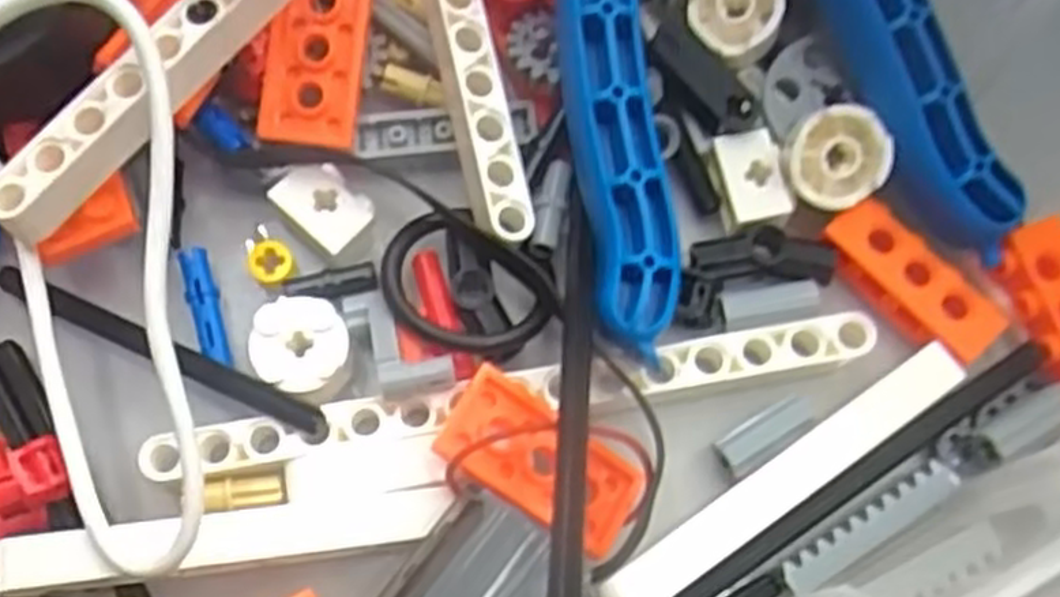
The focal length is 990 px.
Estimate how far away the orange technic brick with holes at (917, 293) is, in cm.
16.5
